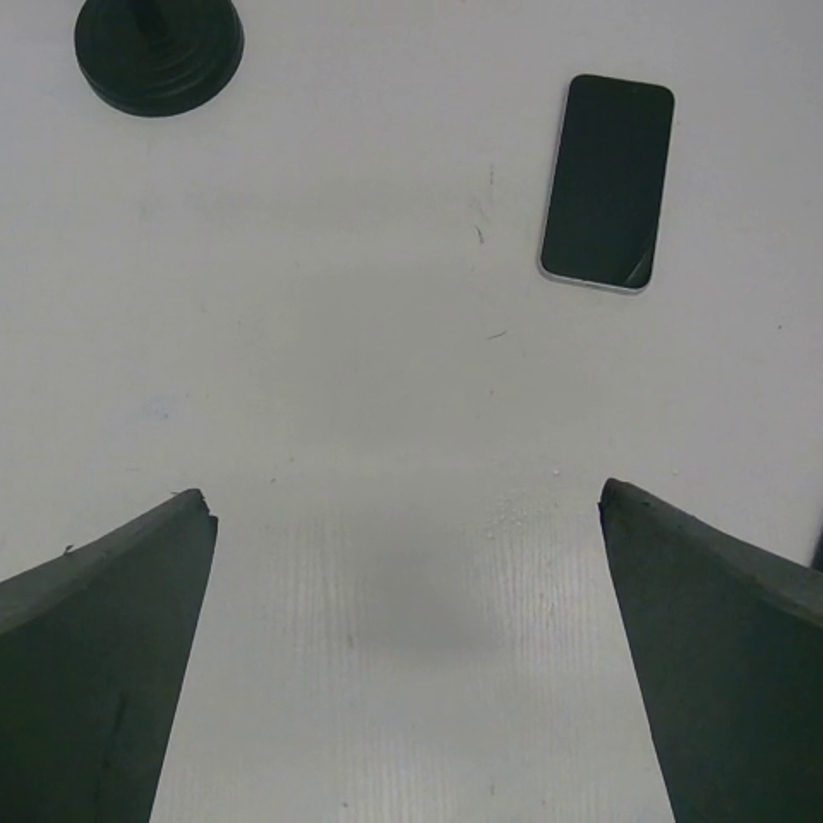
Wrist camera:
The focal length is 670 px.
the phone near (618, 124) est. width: 7.0 cm
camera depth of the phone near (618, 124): 43.3 cm
